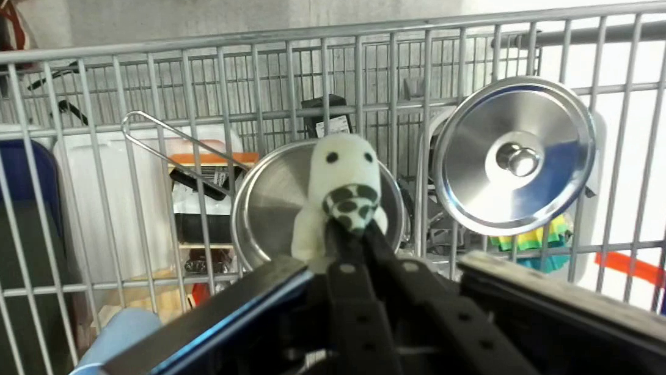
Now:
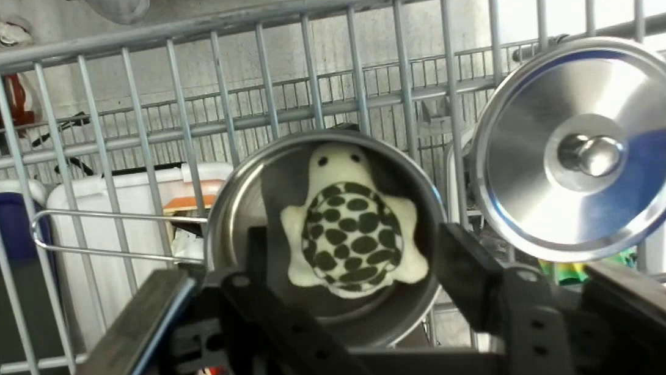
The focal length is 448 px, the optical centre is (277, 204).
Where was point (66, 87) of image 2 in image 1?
[65, 32]
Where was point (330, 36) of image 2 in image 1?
[326, 7]
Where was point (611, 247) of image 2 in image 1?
[523, 227]
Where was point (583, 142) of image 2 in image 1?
[514, 150]
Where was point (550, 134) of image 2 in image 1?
[492, 143]
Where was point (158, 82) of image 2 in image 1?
[157, 37]
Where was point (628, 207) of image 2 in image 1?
[539, 200]
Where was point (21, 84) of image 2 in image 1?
[21, 27]
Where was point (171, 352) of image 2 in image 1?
on the gripper
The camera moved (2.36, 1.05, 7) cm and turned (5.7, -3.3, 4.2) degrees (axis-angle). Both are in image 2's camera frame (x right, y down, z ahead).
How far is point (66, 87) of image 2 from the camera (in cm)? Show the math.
Match in image 1: (65, 32)
Lens distortion: small
Without the rotation = (65, 32) rotated by (-5.7, 3.3, -4.2) degrees = (92, 99)
Parallax in x = 92 - 66 = 26 px
Pixels from centre = 92 - 277 = -185 px
Depth = (focal length * move right - pixels from centre * move ahead) / parallax = (448 * 2.36 - (-185) * 7) / 26 = (1057.28 - (-1295)) / 26 = 2352.28 / 26 = 90.5 cm
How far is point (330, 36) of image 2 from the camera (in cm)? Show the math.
Match in image 1: (326, 7)
Lens distortion: small
Without the rotation = (326, 7) rotated by (-5.7, 3.3, -4.2) degrees = (337, 53)
Parallax in y = 53 - 36 = 17 px
Pixels from centre = 53 - 204 = -151 px
Depth = (focal length * move down - pixels from centre * move ahead) / parallax = (448 * 1.05 - (-151) * 7) / 17 = (470.4 - (-1057)) / 17 = 1527.4 / 17 = 89.8 cm
